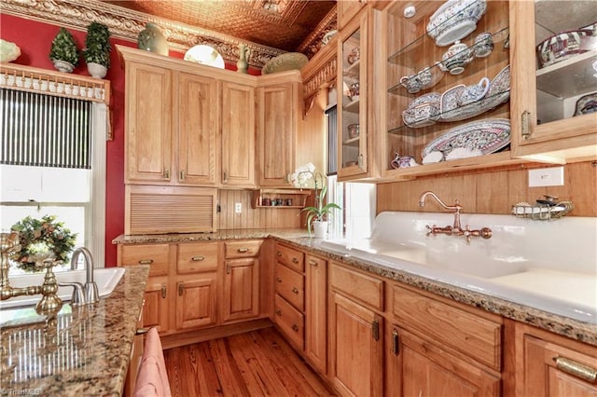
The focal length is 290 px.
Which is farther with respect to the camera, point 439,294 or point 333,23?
point 333,23

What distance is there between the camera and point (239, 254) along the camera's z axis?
2588 millimetres

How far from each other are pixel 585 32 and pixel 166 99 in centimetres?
274

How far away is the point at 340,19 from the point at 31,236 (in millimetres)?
2191

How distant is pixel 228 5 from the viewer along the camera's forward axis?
2.69 meters

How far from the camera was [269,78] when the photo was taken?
117 inches

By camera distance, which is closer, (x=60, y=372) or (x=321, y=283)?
(x=60, y=372)

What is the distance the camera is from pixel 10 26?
2492 mm

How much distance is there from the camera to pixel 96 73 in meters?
2.56

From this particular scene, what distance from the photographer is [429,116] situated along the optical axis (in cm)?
164

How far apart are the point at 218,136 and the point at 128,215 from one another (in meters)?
1.08

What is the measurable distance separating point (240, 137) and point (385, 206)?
1.61 meters

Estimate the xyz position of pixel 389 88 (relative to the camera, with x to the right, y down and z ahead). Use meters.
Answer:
(0.55, -0.66, 1.76)

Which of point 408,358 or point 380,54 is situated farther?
point 380,54

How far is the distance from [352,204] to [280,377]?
143 cm

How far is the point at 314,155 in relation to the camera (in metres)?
3.01

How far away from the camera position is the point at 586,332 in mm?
650

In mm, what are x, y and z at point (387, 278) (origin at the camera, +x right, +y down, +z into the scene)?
(384, 344, 1254)

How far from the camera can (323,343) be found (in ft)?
5.87

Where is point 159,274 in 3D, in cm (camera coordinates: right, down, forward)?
(-111, 61, 233)

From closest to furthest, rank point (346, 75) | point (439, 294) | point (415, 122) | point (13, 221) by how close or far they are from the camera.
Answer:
point (439, 294), point (415, 122), point (346, 75), point (13, 221)

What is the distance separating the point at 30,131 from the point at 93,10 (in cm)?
125

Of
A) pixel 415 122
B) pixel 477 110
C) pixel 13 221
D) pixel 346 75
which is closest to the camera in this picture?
pixel 477 110
